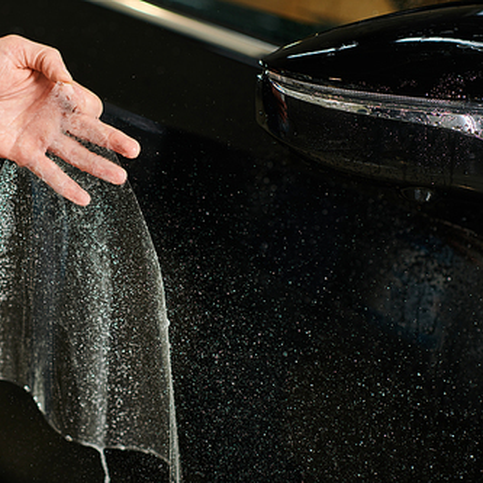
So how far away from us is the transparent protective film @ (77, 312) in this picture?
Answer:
Around 21.5 inches.
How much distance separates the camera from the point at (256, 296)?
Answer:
Its depth is about 19.4 inches.
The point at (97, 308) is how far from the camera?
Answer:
Close to 21.3 inches.
